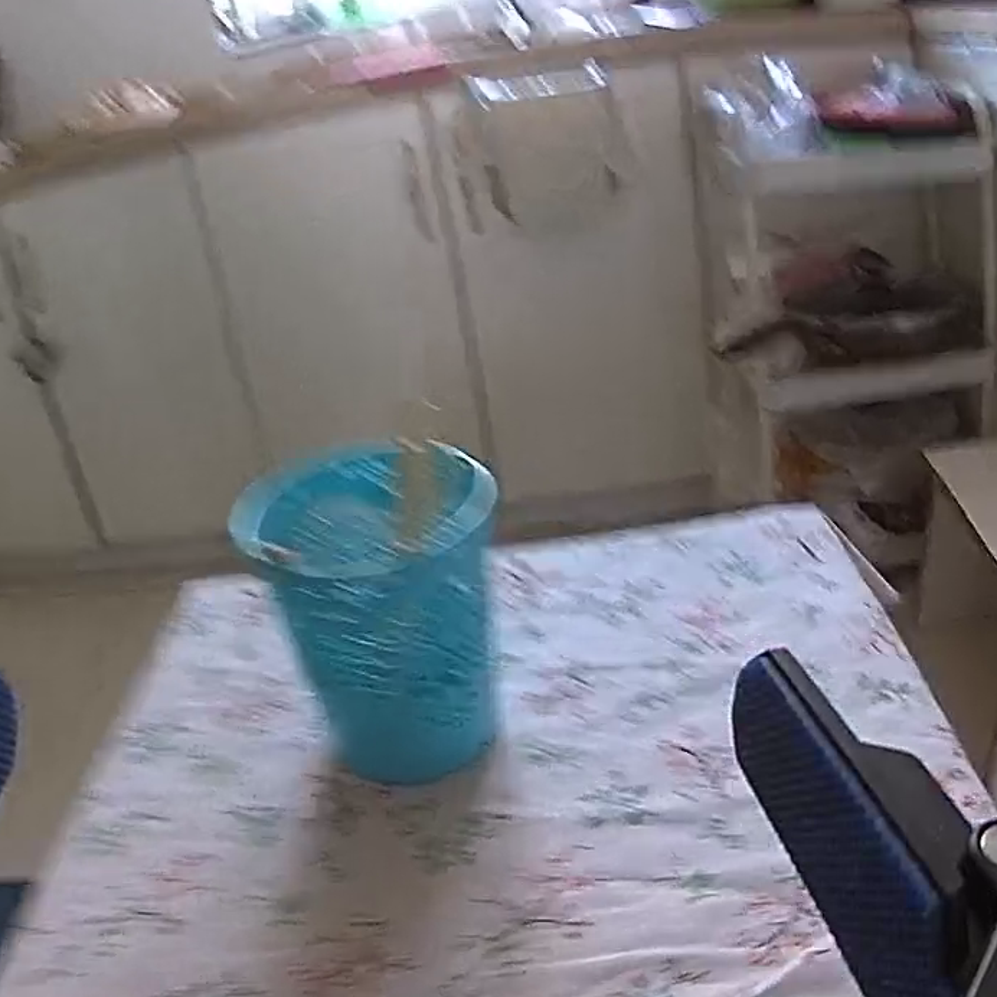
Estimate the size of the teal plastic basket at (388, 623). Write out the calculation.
Physical size ~ 18.8 cm
Edges: (335, 453), (482, 750)
Apparent size = sqrt((482 - 335)**2 + (750 - 453)**2) = 331 px
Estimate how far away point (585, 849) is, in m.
0.392
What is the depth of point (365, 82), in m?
1.193
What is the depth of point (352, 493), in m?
0.510
